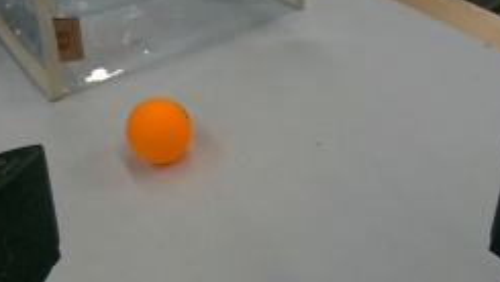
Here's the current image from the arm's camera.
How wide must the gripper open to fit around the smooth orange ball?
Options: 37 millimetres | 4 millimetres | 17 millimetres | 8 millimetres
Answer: 37 millimetres
